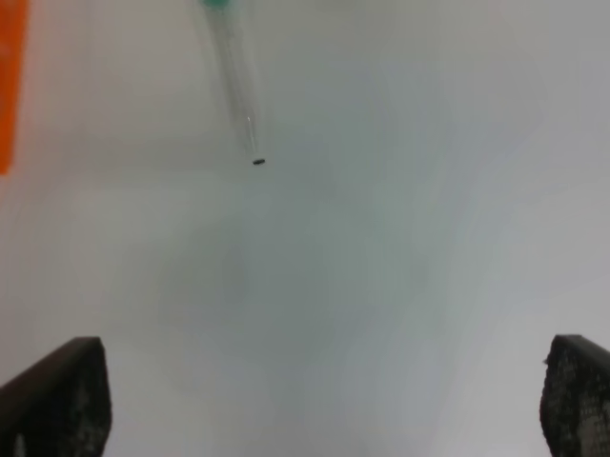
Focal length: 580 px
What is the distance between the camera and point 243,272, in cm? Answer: 36.3 centimeters.
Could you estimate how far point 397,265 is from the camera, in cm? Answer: 36.3 centimeters.
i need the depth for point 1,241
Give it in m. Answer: 0.365 meters.
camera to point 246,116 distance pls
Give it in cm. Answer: 37.5 centimeters.
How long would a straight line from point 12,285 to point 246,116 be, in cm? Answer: 17.9 centimeters.
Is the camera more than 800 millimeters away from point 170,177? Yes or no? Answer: No.
